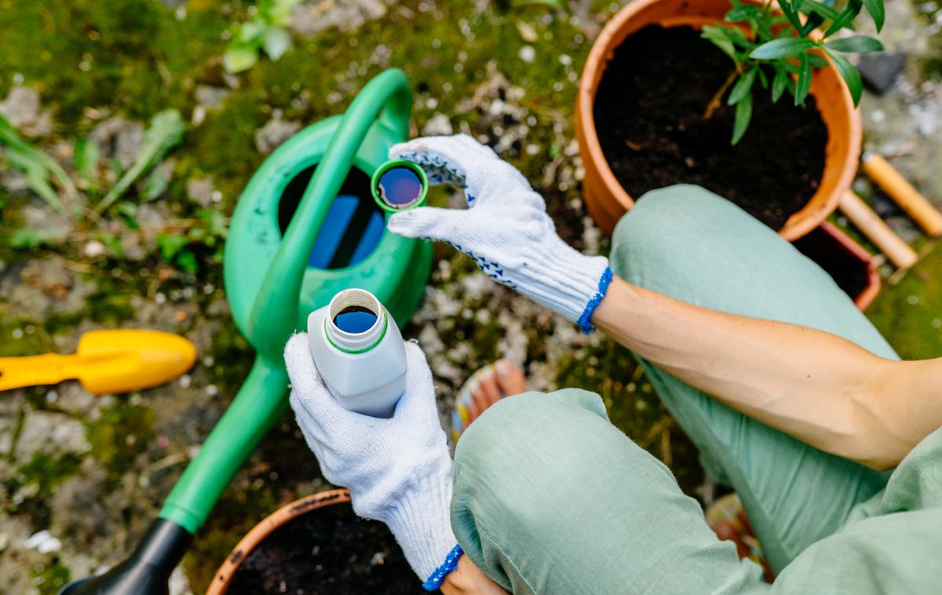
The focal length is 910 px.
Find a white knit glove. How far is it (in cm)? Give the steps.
Pixel: (385, 458)
Endpoints: (300, 334), (456, 563)
Size in pixels = √((456 - 300)² + (563 - 334)²) = 277 px
Actual size ≈ 20.1 cm
Distance from the camera = focal length · actual size / size in pixels = 910 · 20.1 / 277 = 66.0 cm
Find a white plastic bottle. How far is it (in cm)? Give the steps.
Pixel: (359, 352)
Endpoints: (336, 295), (383, 416)
Size in pixels = √((383 - 336)² + (416 - 295)²) = 130 px
Actual size ≈ 8.7 cm
Distance from the camera = focal length · actual size / size in pixels = 910 · 8.7 / 130 = 60.9 cm
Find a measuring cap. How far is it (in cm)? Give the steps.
Pixel: (399, 185)
Endpoints: (370, 188), (428, 183)
Size in pixels = √((428 - 370)² + (188 - 183)²) = 58 px
Actual size ≈ 4.4 cm
Distance from the camera = focal length · actual size / size in pixels = 910 · 4.4 / 58 = 69.0 cm
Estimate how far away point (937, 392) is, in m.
0.58
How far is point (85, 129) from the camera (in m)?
0.93
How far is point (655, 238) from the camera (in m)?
0.71
